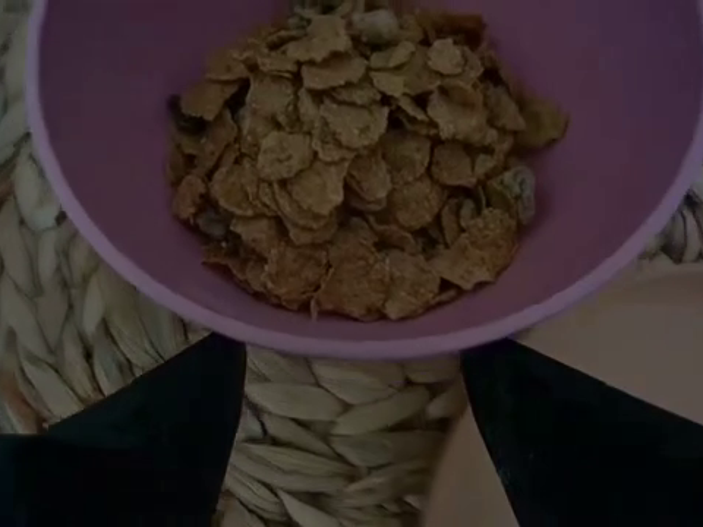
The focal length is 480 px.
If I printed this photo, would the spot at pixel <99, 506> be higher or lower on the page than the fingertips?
The spot at pixel <99, 506> is lower in the photo.
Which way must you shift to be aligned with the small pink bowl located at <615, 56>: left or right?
Right, I think.
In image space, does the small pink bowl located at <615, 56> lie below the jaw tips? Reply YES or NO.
NO.
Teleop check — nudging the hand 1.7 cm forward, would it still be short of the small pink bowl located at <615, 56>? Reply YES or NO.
YES
